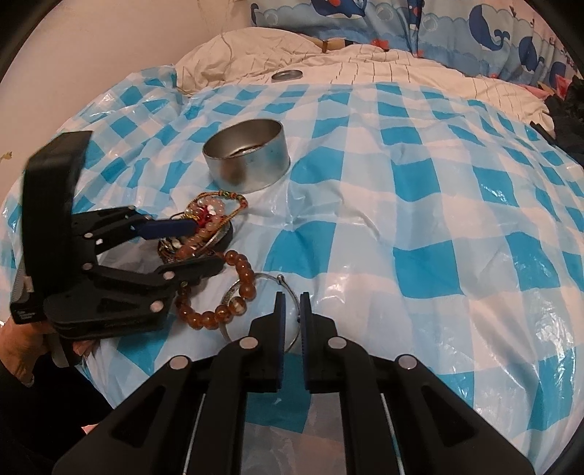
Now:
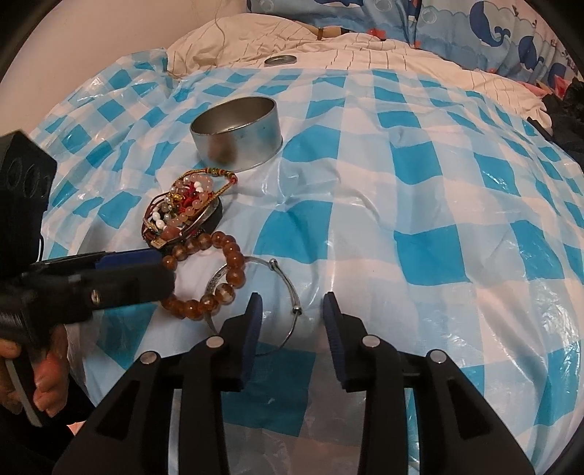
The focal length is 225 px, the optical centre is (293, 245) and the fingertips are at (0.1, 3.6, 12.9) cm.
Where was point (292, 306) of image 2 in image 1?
[297, 316]
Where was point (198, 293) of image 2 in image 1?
[213, 305]
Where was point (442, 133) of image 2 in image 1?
[442, 148]
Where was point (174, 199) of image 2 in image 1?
[189, 220]
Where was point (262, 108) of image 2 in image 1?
[270, 131]
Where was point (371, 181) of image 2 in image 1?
[372, 200]
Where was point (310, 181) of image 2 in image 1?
[316, 202]
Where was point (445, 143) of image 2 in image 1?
[445, 159]
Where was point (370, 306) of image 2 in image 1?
[367, 318]
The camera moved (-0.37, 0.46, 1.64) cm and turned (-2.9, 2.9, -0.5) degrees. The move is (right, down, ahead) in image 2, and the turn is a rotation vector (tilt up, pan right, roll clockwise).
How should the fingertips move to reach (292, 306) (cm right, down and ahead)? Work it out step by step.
Same point in image 1: (297, 316)
Lens distortion: small
Corrected for the turn = (297, 316) rotated by (2.9, -2.9, 0.5) degrees = (285, 304)
Disparity in x = 285 - 292 = -7 px, too small to triangulate
Depth by eye: about 12.6 cm
Right of the camera = (x - centre x) * depth / focal length = (292 - 293) * 12.6 / 225 = -0.1 cm
Down from the camera = (y - centre y) * depth / focal length = (306 - 245) * 12.6 / 225 = 3.4 cm
From the fingertips = (right, down, depth) - fingertips = (-0.1, 3.4, 12.6) - (0.1, 3.6, 12.9) = (-0.2, -0.2, -0.3) cm
Between the fingers? yes
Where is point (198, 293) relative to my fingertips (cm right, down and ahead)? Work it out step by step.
Same point in image 1: (213, 305)
Lens distortion: small
Corrected for the turn = (213, 305) rotated by (2.9, -2.9, 0.5) degrees = (201, 293)
Disparity in x = 201 - 198 = 3 px, too small to triangulate
Depth by eye: about 13.8 cm
Right of the camera: about -6.3 cm
Down from the camera: about 3.2 cm
From the fingertips = (right, down, depth) - fingertips = (-6.3, 3.2, 13.8) - (0.1, 3.6, 12.9) = (-6.4, -0.4, 0.9) cm
Between the fingers? no
